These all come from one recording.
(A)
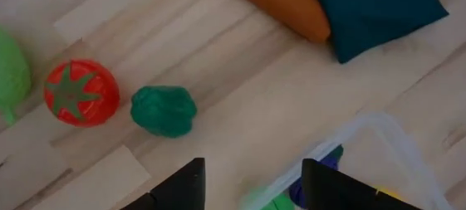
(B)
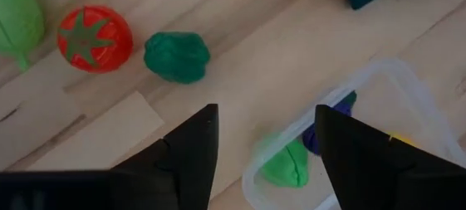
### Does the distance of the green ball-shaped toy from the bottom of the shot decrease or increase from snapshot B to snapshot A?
Decrease.

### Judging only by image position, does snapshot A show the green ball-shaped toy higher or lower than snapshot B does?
Lower.

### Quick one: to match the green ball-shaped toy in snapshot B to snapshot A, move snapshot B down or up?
Down.

